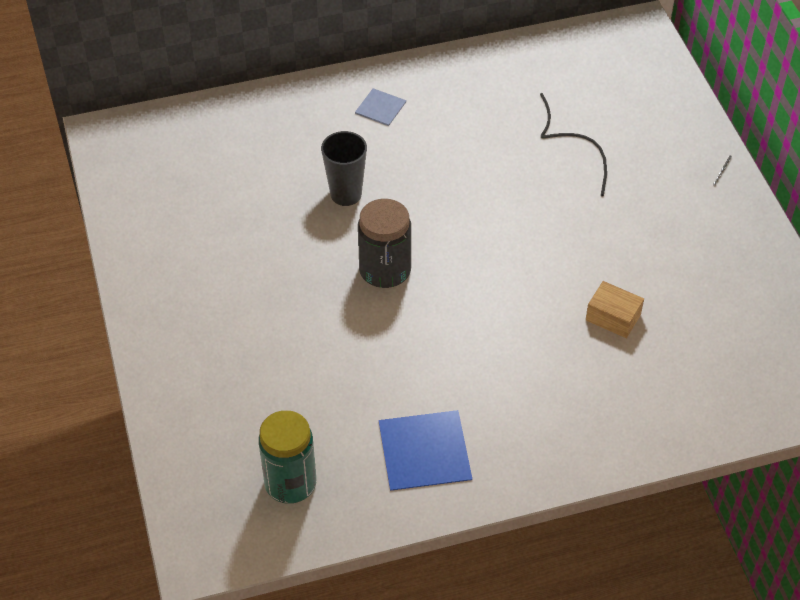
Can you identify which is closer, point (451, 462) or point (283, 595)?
point (451, 462)

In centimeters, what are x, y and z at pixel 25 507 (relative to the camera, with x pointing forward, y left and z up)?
(288.2, 73.3, -40.6)

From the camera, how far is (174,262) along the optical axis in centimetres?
213.8

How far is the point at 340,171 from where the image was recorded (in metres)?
2.133

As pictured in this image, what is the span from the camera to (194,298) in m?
2.097

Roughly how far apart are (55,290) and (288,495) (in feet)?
4.929

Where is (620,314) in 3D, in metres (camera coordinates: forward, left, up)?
(2.031, -0.304, -0.020)

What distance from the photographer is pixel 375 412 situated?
77.84 inches

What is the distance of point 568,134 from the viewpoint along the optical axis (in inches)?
90.11

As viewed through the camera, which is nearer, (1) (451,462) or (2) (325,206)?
(1) (451,462)

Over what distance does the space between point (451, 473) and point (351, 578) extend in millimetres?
936

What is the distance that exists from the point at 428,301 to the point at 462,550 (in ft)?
2.875

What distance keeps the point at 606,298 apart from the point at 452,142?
396mm

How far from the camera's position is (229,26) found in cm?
230.1

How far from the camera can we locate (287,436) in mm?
1805

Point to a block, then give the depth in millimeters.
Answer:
[614, 309], 2036 millimeters

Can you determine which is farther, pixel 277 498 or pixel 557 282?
pixel 557 282

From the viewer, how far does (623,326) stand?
2036mm

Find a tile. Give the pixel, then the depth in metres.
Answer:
[424, 450], 1.937 metres
